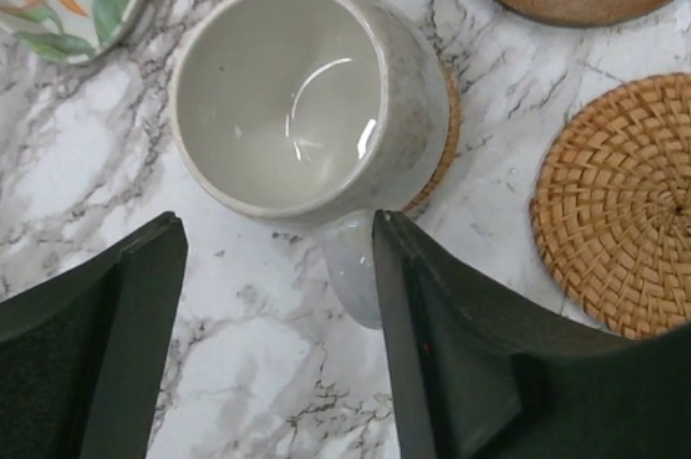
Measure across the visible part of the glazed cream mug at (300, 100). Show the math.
Physical size ≈ 9.8 cm
Opposite edges: (206, 19), (414, 199)
Apparent size = √((414 - 206)² + (199 - 19)²) = 275 px
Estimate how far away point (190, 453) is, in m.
0.30
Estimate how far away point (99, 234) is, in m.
0.33
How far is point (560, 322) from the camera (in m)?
0.08
